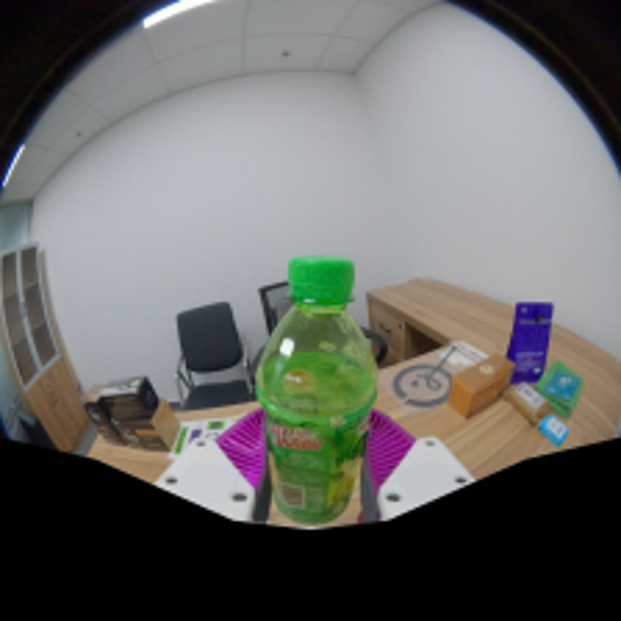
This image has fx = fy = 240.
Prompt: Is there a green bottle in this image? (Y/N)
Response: Y

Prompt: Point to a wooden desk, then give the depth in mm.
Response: (x=467, y=311), 833 millimetres

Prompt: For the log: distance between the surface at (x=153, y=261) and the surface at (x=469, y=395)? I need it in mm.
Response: Around 1817 millimetres

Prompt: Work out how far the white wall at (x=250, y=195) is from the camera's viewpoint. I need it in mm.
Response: Around 1441 millimetres

